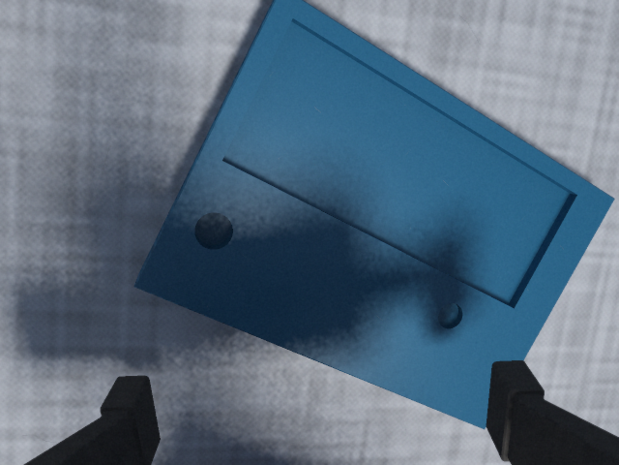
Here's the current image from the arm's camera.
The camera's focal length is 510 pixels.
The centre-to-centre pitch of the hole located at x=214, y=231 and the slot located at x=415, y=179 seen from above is 77 millimeters.
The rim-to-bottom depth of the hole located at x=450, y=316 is 4 millimeters.
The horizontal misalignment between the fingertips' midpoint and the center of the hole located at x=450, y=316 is 63 millimeters.
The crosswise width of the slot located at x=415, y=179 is 53 millimeters.
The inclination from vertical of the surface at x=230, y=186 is 90 degrees.
